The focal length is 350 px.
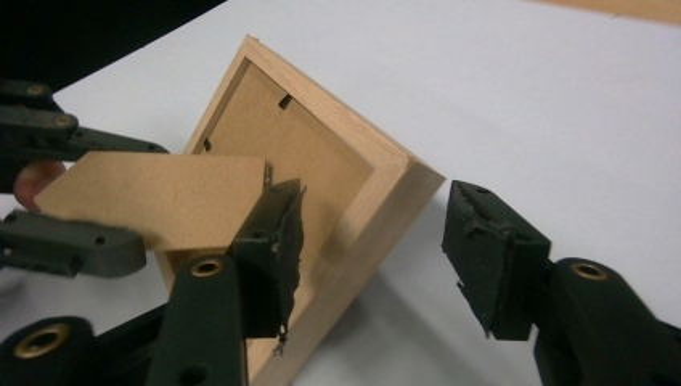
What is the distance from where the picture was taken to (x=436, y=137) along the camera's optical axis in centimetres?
22.1

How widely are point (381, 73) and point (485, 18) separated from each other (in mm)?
106

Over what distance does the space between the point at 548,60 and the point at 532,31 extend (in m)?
0.040

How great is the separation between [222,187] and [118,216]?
40 millimetres

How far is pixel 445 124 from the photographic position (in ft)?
0.742

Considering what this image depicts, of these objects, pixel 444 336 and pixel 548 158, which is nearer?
pixel 444 336

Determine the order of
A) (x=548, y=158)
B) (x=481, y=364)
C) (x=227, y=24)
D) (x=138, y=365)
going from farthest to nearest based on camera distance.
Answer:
(x=227, y=24) > (x=548, y=158) > (x=481, y=364) > (x=138, y=365)

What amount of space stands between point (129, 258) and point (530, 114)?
22.5 cm

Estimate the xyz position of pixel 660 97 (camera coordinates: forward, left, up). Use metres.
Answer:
(0.202, -0.187, 0.055)

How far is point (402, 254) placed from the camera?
6.95 inches

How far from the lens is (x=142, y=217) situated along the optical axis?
13.4cm

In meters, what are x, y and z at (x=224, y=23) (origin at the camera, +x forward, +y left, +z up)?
(0.408, 0.136, 0.199)

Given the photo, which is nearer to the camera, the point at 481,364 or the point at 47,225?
the point at 47,225

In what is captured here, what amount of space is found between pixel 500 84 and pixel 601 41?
0.081 metres

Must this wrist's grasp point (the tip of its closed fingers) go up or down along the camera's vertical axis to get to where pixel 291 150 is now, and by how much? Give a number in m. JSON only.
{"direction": "up", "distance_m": 0.024}

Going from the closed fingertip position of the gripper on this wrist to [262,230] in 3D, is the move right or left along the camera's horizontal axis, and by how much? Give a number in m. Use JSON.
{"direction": "left", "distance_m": 0.025}

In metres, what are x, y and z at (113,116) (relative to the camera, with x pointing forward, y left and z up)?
(0.327, 0.214, 0.072)

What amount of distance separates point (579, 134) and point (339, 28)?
23.3 centimetres

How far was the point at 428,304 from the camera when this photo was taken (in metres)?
0.158

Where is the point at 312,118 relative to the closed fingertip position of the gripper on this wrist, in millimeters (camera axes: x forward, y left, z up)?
(25, 20, 36)

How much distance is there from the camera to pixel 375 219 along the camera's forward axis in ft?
0.361

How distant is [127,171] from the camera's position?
13.7 cm

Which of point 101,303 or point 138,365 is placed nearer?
point 138,365

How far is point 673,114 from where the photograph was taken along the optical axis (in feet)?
0.630

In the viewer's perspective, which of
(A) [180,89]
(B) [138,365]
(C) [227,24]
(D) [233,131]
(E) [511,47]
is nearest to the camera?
(B) [138,365]

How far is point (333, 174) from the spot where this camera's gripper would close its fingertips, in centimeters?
2.3

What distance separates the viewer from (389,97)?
0.839 feet
